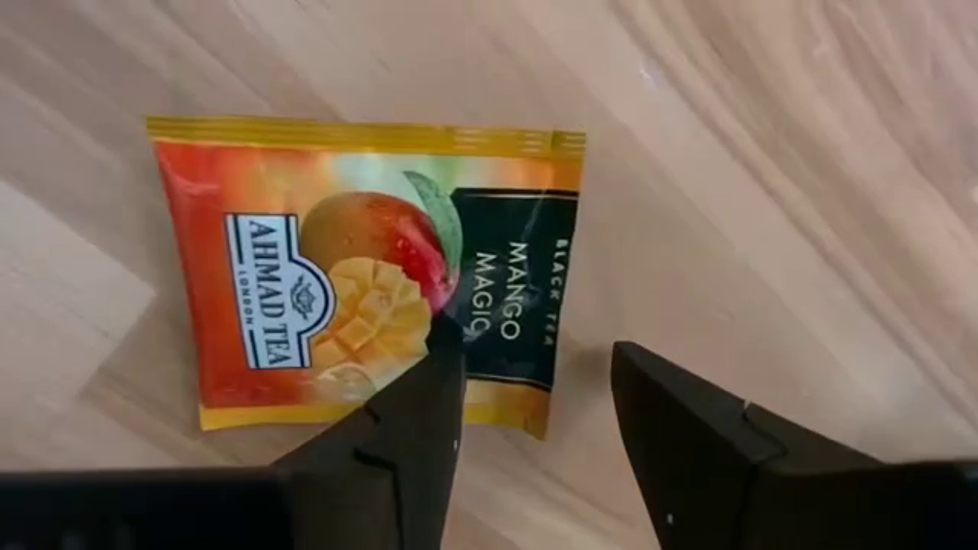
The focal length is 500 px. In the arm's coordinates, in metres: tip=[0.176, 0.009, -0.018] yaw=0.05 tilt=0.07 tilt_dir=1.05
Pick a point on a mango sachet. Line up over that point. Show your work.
Mango sachet: pixel (359, 274)
Where the gripper would land: (546, 360)
Gap right in the image ≈ -0.038 m
Gap up in the image ≈ 0.022 m
Image right, in the arm's axes = (cos(yaw), sin(yaw)) = (cos(0.05), sin(0.05)) = (0.999, 0.050)
Image up, in the arm's axes = (-sin(yaw), cos(yaw)) = (-0.050, 0.999)
Move = gap right × image right + gap up × image up = -0.038 × (0.999, 0.050) + 0.022 × (-0.050, 0.999) = (-0.039, 0.020) m
Goal = tip + move = (0.176, 0.009) + (-0.039, 0.020) = (0.137, 0.029) m
Distance to move = √((-0.039)² + 0.020²) = 0.044 m
Lined up already (within 0.02 m)? 0.044 ≥ 0.02, so no
